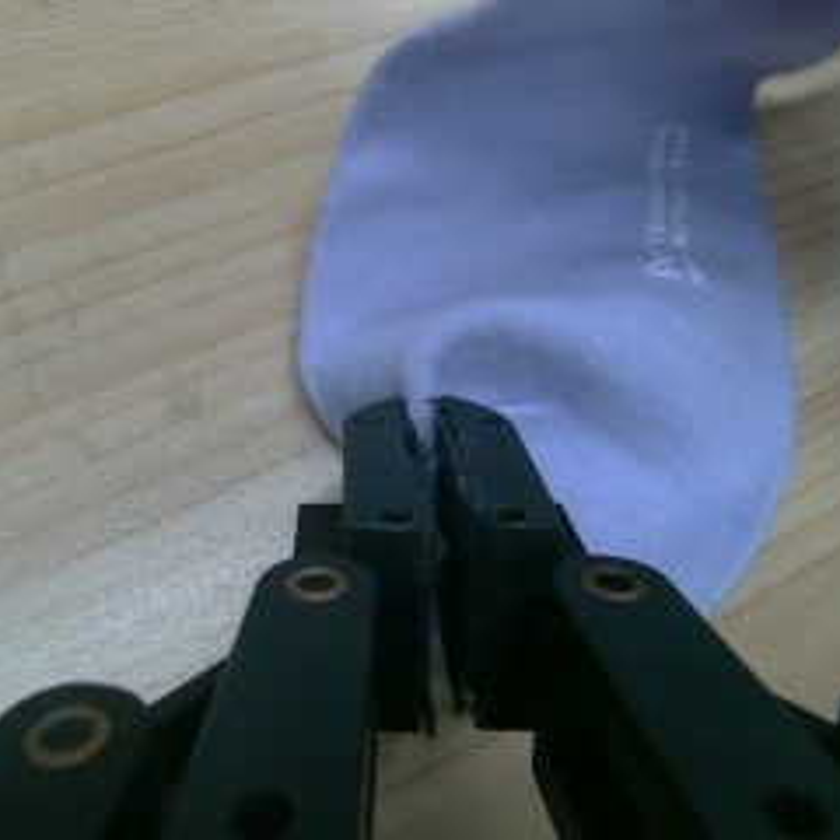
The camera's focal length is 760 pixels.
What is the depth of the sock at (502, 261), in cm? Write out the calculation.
True size ~ 7.6 cm
Edge pixels: (315, 231), (781, 306)
Apparent size = sqrt((781 - 315)**2 + (306 - 231)**2) = 472 px
Depth = focal length * true size / apparent size = 760 * 7.6 / 472 = 12.2 cm
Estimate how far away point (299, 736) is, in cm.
5.3
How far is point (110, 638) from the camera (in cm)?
10.5
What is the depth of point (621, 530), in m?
0.096
